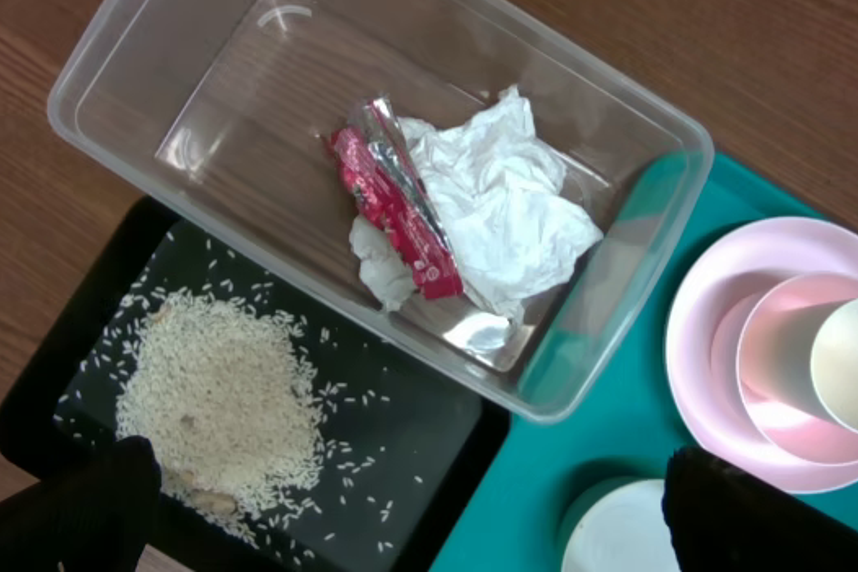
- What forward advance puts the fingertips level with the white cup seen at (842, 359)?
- 167 mm.
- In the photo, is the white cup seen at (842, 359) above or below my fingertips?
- Above.
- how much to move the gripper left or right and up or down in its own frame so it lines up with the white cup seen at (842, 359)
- Right: 233 mm / down: 92 mm.
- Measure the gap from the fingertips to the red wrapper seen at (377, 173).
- 250 mm.
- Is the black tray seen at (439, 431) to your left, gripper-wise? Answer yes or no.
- No.
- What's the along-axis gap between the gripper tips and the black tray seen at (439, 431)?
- 211 mm.
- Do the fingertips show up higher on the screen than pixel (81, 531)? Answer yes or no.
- Yes.
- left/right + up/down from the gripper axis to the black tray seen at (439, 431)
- Right: 17 mm / down: 181 mm.
